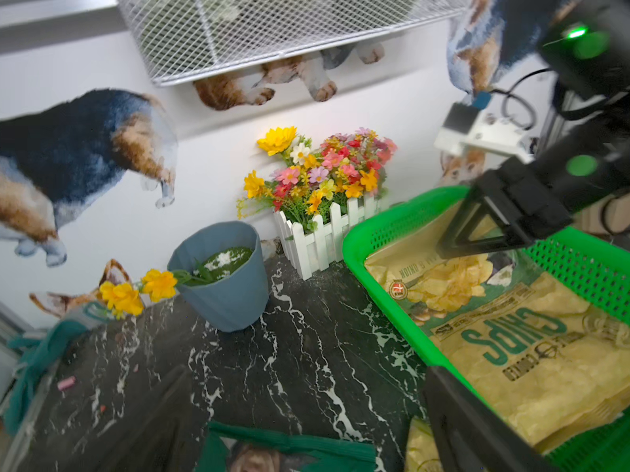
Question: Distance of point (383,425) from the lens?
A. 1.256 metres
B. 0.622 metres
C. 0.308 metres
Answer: C

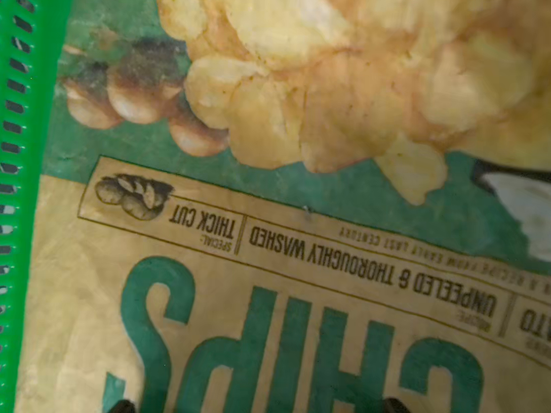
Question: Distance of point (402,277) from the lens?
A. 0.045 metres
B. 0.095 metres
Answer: B

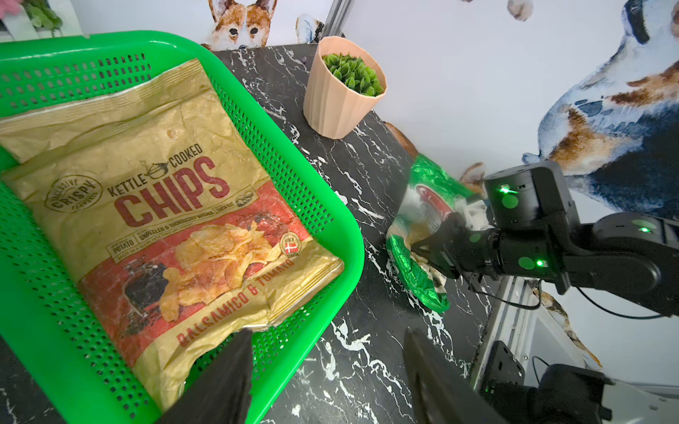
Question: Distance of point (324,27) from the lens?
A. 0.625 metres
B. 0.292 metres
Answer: A

